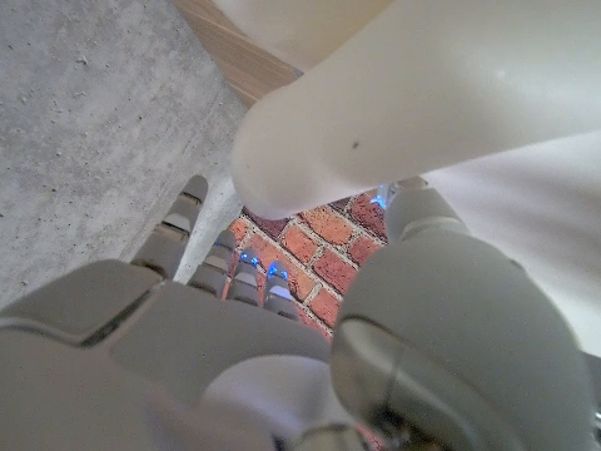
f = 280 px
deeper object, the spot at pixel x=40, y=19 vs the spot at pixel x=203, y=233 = The spot at pixel x=203, y=233
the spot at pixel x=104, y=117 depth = 38.6 cm
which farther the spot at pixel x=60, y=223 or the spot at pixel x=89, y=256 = The spot at pixel x=89, y=256
